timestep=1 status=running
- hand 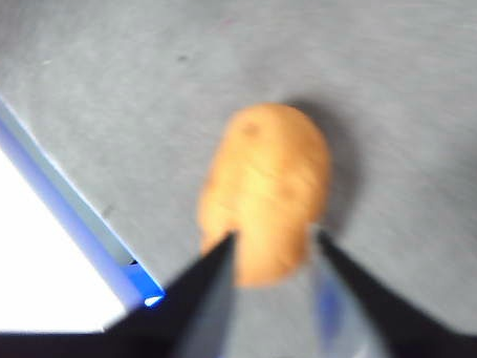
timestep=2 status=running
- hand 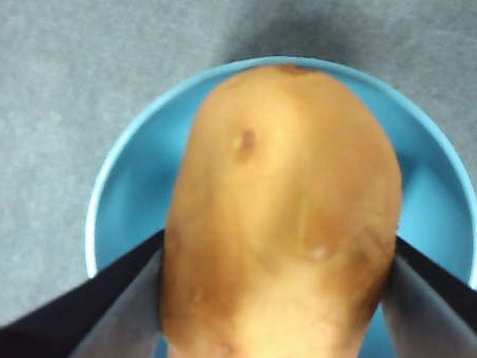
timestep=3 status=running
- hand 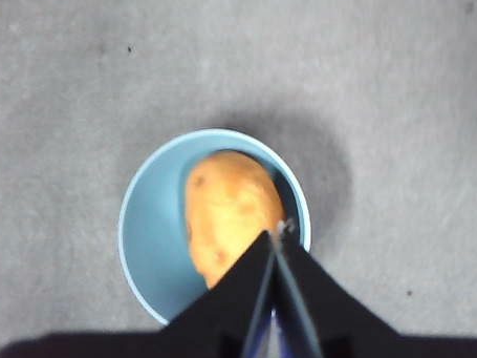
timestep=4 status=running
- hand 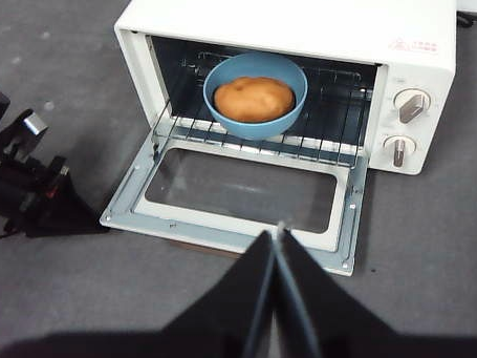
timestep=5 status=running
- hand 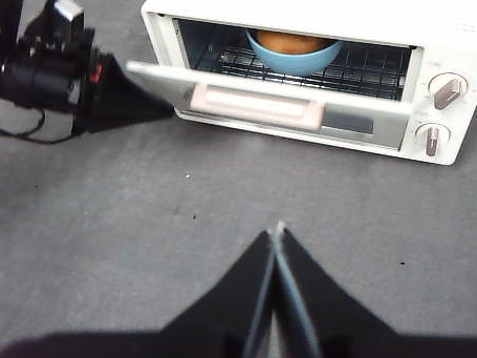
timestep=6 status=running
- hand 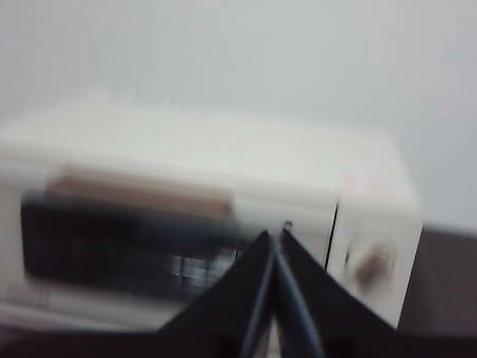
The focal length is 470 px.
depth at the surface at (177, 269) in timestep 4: 56.2cm.
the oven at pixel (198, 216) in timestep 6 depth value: 37.7cm.
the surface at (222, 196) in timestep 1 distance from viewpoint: 22.8cm.
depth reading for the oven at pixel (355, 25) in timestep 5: 44.5cm.
